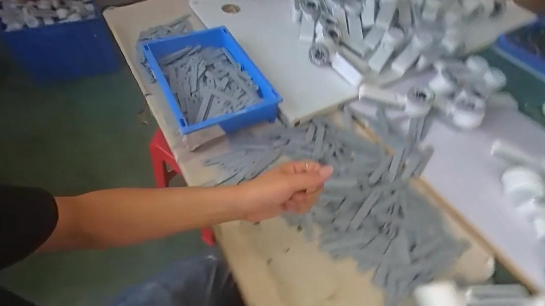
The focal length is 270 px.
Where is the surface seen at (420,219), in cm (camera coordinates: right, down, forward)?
(27.3, 12.3, 49.1)

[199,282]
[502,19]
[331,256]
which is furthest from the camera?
[502,19]

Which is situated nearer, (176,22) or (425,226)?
(425,226)

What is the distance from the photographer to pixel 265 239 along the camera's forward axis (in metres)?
0.463

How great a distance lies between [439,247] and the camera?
0.467 metres

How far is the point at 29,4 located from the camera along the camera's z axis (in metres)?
1.422

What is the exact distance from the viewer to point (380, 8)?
0.743 meters

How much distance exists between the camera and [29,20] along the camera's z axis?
1.350m

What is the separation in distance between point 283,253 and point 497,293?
32.6 centimetres

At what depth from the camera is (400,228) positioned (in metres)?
0.475

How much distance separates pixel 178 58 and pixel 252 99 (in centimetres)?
23.6

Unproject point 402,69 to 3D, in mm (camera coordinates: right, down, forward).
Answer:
(342, -220, 699)

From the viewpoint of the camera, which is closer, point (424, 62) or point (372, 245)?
point (372, 245)

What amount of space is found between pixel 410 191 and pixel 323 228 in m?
0.194

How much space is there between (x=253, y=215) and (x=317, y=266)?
6.51 inches

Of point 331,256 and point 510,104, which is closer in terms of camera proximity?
point 331,256

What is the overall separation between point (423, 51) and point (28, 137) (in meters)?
2.014

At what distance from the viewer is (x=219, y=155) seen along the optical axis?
55.6cm

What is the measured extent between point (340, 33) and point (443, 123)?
0.347 meters

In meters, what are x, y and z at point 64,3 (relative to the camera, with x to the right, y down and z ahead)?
(-1.169, -0.842, 1.497)

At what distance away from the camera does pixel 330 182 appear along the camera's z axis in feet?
1.685

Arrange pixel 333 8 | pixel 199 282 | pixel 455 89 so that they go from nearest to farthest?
pixel 199 282
pixel 455 89
pixel 333 8

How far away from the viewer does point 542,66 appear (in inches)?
30.80
